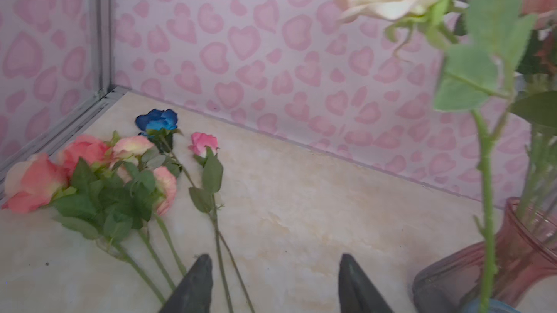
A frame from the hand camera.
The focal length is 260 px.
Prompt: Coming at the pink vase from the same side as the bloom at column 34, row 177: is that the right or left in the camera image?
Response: Left.

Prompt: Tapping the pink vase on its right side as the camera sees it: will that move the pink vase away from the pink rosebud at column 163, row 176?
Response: No.

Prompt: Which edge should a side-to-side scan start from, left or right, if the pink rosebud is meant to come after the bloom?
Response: Left.

